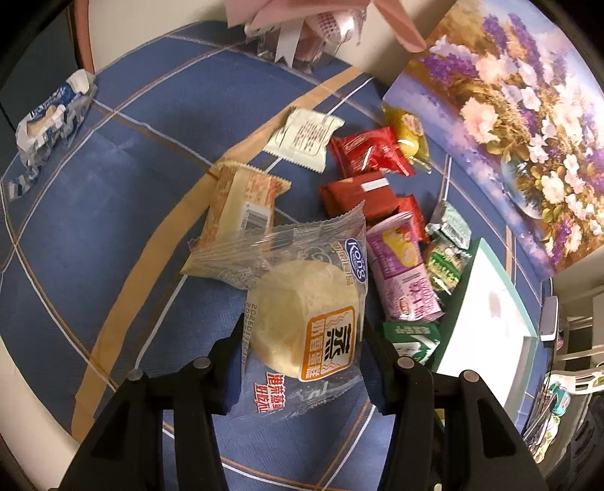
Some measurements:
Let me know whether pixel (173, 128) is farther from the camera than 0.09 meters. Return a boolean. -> true
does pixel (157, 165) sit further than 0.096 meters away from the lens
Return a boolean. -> true
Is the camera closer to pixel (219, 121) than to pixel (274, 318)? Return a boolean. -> false
